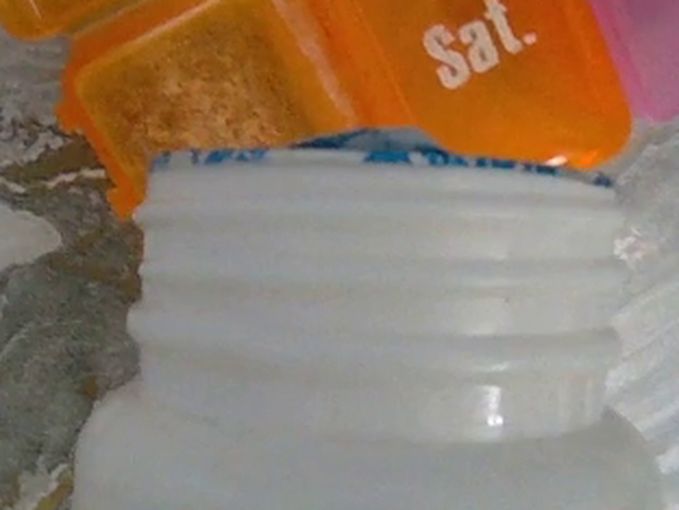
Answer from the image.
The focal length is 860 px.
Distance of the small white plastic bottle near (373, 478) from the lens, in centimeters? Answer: 5.2 centimeters
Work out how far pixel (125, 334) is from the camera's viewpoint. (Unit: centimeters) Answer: 11.2 centimeters
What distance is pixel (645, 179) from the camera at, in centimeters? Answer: 13.1 centimeters
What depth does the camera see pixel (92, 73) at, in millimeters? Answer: 89 millimeters
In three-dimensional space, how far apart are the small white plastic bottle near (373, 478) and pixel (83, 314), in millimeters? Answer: 68 millimeters
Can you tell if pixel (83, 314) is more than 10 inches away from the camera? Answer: no
